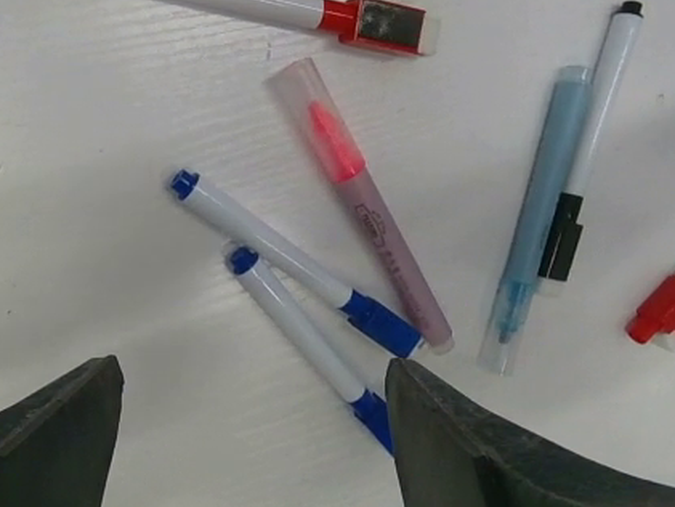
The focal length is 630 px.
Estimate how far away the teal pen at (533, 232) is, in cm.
23.6
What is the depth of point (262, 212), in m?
0.204
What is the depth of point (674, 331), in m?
0.276
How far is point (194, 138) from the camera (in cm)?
19.0
